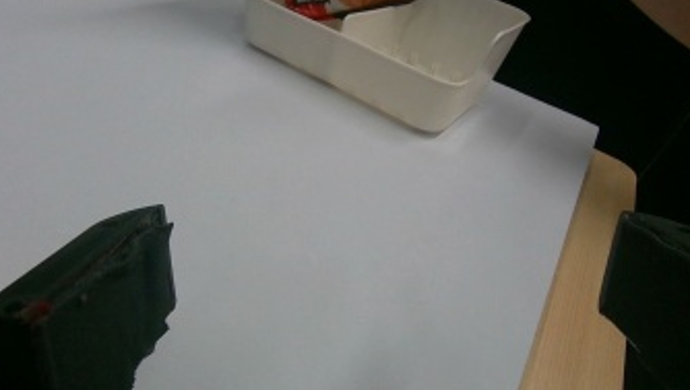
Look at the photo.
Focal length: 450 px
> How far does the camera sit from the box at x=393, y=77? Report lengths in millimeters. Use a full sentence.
Relative to the camera, the box at x=393, y=77 sits at a depth of 357 millimeters.
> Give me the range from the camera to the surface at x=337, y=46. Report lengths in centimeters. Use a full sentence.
The surface at x=337, y=46 lies at roughly 36.9 centimeters from the camera.
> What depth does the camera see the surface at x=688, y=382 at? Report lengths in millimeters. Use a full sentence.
Seen from the camera, the surface at x=688, y=382 lies at a depth of 68 millimeters.
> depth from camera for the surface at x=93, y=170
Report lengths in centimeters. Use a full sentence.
The depth of the surface at x=93, y=170 is 25.2 centimeters.
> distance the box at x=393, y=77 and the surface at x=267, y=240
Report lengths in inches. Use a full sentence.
distance from the box at x=393, y=77 to the surface at x=267, y=240 is roughly 7.2 inches
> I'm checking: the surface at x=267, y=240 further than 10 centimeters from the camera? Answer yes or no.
yes
